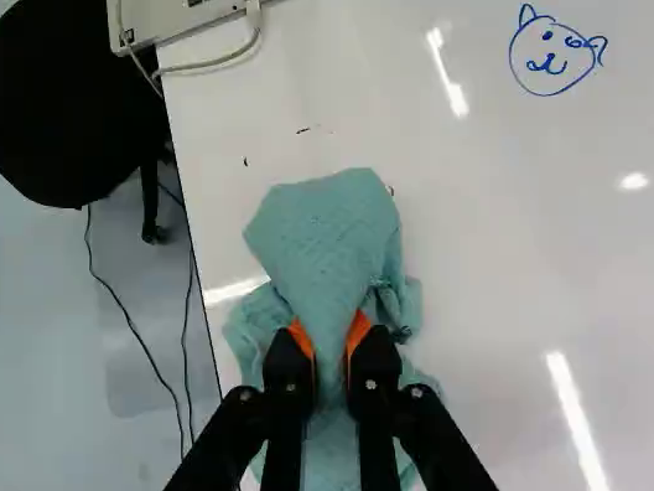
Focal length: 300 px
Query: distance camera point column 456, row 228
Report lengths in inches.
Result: 9.7 in
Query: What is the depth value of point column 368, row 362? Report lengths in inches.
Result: 4.7 in
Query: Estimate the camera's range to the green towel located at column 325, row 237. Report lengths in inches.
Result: 5.9 in
